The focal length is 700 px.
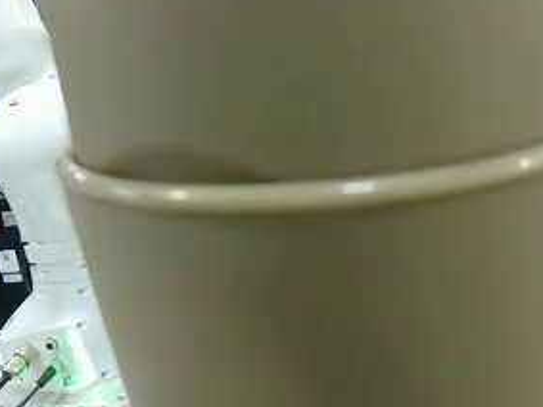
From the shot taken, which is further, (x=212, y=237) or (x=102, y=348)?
(x=102, y=348)

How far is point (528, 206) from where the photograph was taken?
64mm

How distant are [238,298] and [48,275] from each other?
2.729 feet

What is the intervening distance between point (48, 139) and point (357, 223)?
715 millimetres

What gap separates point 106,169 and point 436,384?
0.138ft

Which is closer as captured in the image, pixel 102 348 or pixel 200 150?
pixel 200 150

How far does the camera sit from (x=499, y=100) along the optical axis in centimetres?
6.1

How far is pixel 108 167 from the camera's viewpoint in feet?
0.239

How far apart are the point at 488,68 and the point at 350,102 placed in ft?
0.044

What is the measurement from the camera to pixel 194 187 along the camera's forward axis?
0.217 feet

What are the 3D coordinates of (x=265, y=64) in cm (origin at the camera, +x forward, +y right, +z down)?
(6.0, -0.1, -1.2)

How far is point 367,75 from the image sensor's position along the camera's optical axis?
59 millimetres

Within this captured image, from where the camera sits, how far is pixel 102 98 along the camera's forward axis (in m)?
0.069

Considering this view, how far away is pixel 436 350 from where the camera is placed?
6.7 centimetres

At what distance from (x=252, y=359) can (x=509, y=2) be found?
0.044 metres

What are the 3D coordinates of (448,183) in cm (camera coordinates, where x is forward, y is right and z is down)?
(6.1, 1.6, -0.2)

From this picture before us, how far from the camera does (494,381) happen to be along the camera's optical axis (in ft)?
0.232

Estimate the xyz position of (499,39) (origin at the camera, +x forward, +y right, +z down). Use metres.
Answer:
(0.060, 0.021, -0.015)

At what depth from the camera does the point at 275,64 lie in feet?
0.197
